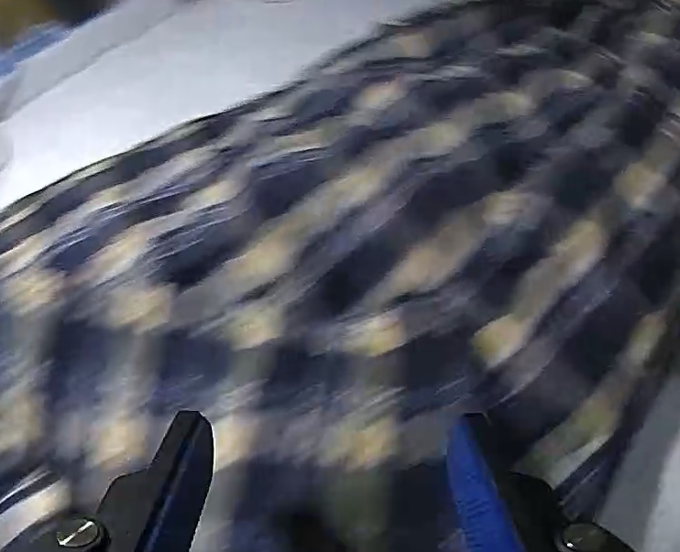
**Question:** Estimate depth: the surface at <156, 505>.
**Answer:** Roughly 8.2 cm.

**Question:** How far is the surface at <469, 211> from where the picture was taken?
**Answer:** That's 20.5 cm.

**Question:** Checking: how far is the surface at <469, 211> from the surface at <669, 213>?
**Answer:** Straight line: 8.0 cm.

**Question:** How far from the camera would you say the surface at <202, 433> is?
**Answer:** Looks like 10.8 cm.

